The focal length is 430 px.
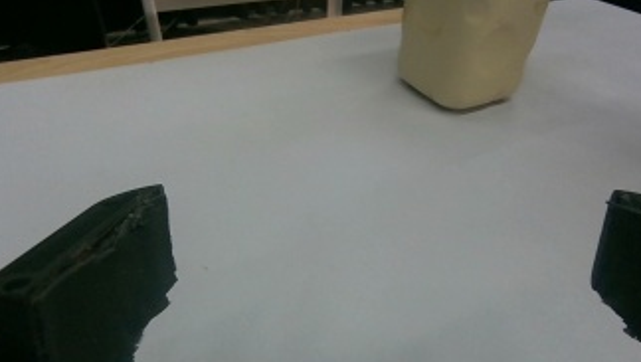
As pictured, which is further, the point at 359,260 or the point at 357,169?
the point at 357,169

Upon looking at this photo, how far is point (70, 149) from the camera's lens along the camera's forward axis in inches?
10.90

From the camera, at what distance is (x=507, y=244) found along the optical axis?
0.727 feet

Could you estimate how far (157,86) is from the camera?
34.6cm

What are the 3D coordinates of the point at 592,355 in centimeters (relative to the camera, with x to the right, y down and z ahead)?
(11.5, 7.3, 17.3)

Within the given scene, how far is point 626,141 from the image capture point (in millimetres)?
303

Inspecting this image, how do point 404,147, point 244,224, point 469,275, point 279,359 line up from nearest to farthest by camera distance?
point 279,359 < point 469,275 < point 244,224 < point 404,147

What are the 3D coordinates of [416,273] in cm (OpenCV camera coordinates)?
(4.7, 4.5, 20.5)

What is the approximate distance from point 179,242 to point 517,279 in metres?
0.168

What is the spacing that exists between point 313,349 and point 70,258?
0.128 metres

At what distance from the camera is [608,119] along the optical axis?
328 millimetres

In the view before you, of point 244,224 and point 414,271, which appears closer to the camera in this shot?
point 414,271

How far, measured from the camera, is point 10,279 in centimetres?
5.9

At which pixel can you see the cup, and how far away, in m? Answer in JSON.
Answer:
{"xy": [475, 26], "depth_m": 0.279}

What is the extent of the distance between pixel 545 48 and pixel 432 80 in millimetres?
200

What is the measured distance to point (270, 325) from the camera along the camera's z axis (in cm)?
18.3

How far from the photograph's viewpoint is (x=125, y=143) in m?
0.284

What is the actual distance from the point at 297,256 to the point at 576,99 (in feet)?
0.942
